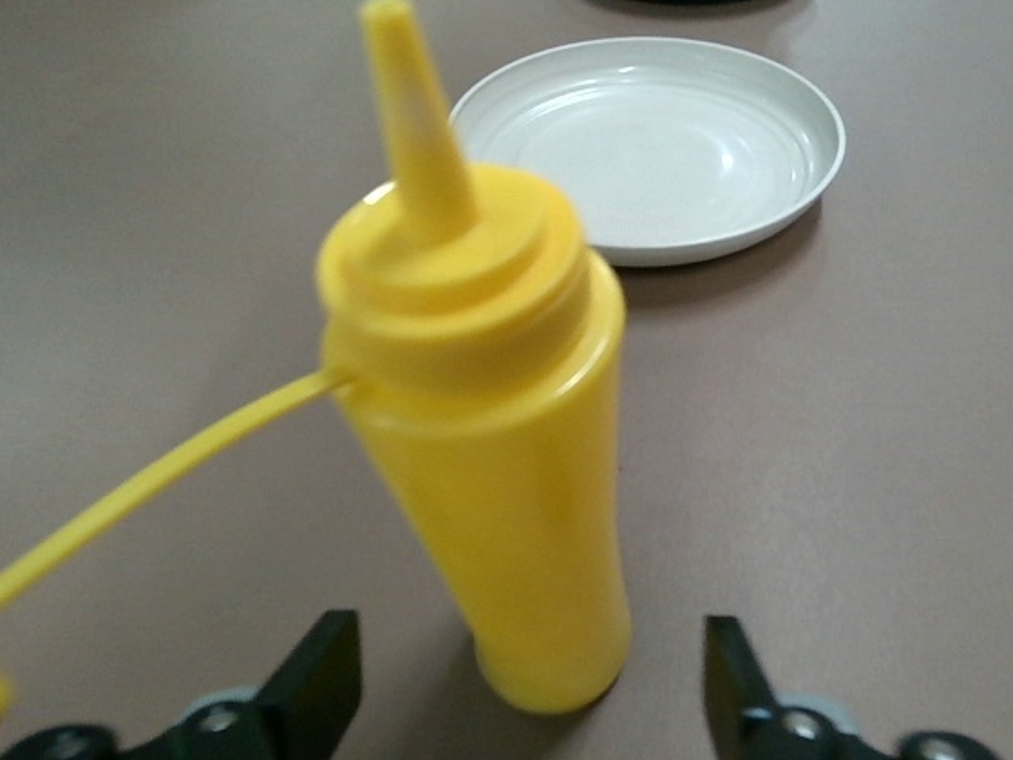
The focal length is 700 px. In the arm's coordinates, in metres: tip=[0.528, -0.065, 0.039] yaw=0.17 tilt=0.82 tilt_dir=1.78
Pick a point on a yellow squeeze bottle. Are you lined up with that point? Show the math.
Yellow squeeze bottle: pixel (476, 326)
Going straight down, the gripper lands at: (537, 639)
Gap right in the picture: about 0.001 m
Gap up in the picture: about 0.005 m
Picture right, in the arm's axes = (cos(yaw), sin(yaw)) = (cos(0.17), sin(0.17)) = (0.986, 0.169)
Picture up, in the arm's axes = (-sin(yaw), cos(yaw)) = (-0.169, 0.986)
Move = gap right * picture right + gap up * picture up = 0.001 * (0.986, 0.169) + 0.005 * (-0.169, 0.986) = (0.000, 0.005) m
Target = tip + move = (0.528, -0.065) + (0.000, 0.005) = (0.528, -0.060) m
Length of the move = sqrt(0.000^2 + 0.005^2) = 0.005 m
Lined up (within 0.02 m)? 0.005 < 0.02, so yes
